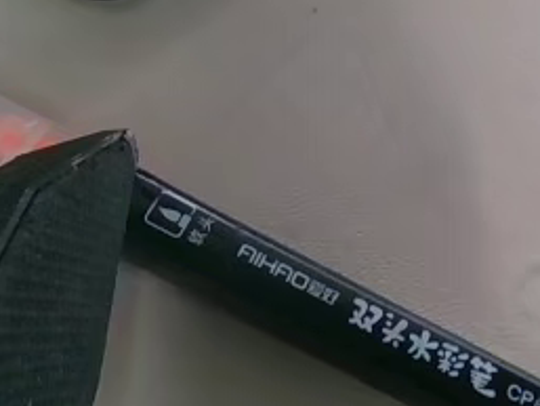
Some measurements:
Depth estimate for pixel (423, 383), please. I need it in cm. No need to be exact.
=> 11 centimetres
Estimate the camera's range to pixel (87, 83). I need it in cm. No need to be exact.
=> 12 centimetres
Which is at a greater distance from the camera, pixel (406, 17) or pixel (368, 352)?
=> pixel (406, 17)
